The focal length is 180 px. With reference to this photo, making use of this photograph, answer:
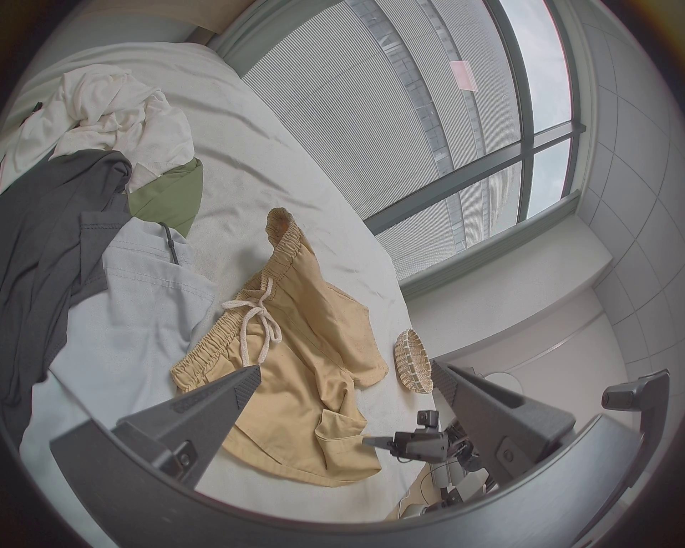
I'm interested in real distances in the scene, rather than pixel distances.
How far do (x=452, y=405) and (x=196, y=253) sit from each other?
0.299 meters

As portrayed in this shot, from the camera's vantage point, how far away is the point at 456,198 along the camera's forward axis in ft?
4.369

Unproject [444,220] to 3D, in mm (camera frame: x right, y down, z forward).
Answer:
(925, -483, 1503)

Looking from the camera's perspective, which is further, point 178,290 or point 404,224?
point 404,224

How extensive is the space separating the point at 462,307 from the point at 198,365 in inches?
87.23

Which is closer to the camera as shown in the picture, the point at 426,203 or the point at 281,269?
the point at 281,269

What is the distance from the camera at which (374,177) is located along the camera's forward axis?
48.85 inches

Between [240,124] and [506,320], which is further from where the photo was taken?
[506,320]

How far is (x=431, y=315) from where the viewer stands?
1.951 meters

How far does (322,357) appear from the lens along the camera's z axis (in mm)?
305

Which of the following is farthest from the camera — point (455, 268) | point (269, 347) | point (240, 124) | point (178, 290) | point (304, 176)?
point (455, 268)

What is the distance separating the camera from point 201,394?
51 millimetres

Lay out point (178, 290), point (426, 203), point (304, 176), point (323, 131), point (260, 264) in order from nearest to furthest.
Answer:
1. point (178, 290)
2. point (260, 264)
3. point (304, 176)
4. point (323, 131)
5. point (426, 203)

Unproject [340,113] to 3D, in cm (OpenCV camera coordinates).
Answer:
(-0.3, -95.0, 87.6)

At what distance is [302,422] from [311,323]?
15.9 centimetres

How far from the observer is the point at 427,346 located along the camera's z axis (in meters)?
1.829

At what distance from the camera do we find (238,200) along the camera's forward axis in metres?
0.311

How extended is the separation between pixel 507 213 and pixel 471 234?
0.496m

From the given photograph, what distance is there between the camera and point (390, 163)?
116.7 cm

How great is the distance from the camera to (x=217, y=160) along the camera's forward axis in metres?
0.289

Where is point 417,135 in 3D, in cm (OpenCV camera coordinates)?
(51.5, -93.6, 101.4)

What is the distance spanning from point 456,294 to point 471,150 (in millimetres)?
1467

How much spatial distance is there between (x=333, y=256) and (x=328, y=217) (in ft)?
0.665
